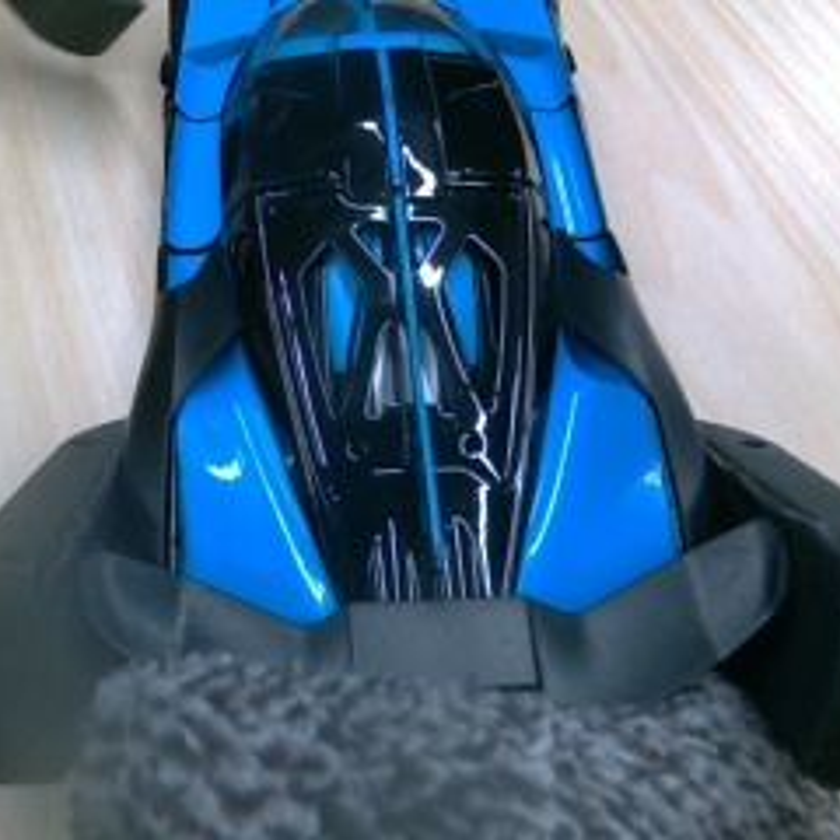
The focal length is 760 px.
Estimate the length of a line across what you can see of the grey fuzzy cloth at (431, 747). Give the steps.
Physical size: about 6.0 cm
Opposite edges: (89, 746), (778, 750)
Size in pixels = sqrt((778 - 89)^2 + (750 - 746)^2) = 689 px
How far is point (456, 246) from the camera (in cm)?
8.3
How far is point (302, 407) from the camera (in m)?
0.08
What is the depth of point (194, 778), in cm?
5.5
